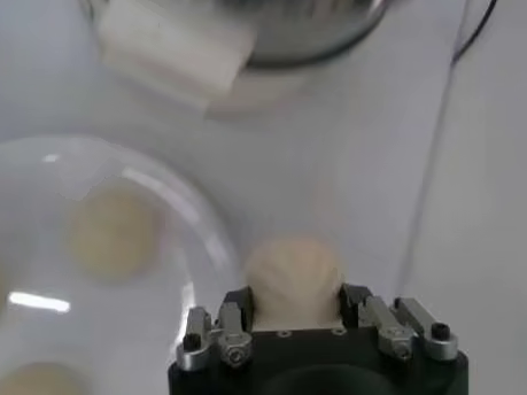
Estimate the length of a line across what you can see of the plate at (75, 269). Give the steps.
Real size ≈ 22.0 cm
Edges: (75, 137), (75, 369)
Size in pixels = 369 - 137 = 232 px
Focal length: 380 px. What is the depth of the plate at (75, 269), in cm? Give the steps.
Depth = focal length × real size / size in pixels = 380 × 22.0 / 232 = 36.0 cm
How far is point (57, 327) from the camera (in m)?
0.354
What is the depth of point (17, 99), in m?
0.356
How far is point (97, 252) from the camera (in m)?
0.368
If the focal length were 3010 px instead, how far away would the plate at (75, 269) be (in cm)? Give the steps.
Depth = focal length × real size / size in pixels = 3010 × 22.0 / 232 = 285.4 cm
